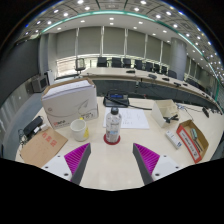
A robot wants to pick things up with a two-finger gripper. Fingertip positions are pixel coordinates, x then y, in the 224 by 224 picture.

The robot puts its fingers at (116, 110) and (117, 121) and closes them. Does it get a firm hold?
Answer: Yes

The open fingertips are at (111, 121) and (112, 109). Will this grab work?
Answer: Yes

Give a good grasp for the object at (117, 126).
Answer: [[104, 117], [124, 114]]

